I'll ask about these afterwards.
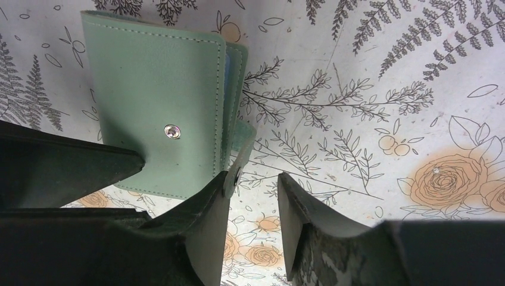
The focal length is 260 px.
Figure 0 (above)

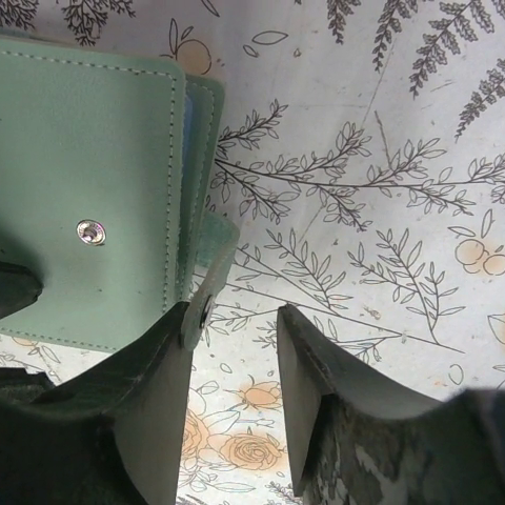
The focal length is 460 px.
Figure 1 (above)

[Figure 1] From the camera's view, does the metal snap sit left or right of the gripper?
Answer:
Left
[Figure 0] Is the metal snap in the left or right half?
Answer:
Left
